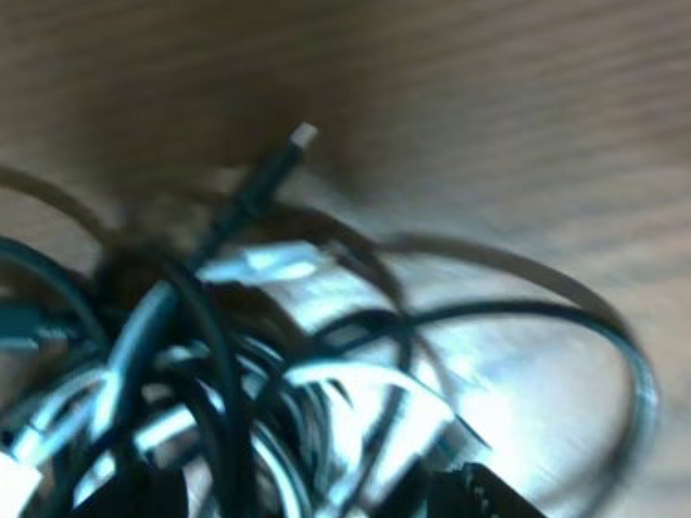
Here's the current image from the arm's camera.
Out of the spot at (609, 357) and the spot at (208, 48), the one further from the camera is the spot at (609, 357).
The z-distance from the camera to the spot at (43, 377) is 149 millimeters.
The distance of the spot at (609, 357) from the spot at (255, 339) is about 92 millimeters.
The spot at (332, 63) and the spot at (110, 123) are 52 millimeters apart.
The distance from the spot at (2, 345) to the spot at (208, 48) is 84 millimeters.
